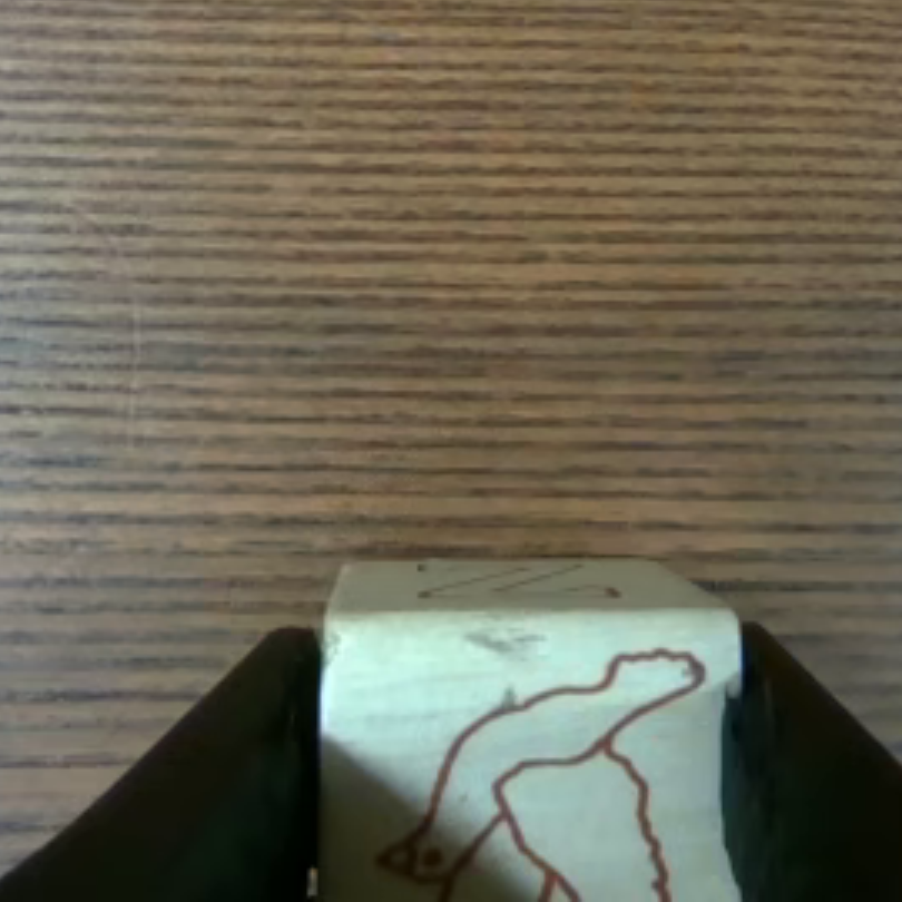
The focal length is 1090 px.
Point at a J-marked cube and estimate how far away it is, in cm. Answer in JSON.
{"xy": [529, 673], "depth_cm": 7.6}
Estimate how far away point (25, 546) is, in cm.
10.3
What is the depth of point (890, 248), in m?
0.114
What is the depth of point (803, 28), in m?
0.116
